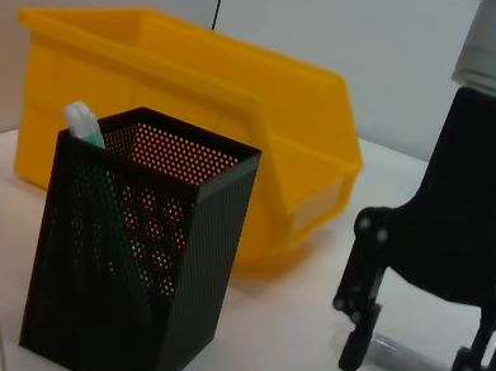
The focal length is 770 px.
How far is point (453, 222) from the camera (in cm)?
31.8
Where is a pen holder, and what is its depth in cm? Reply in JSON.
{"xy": [143, 220], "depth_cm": 33.2}
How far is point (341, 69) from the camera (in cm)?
91.0
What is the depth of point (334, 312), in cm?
47.3
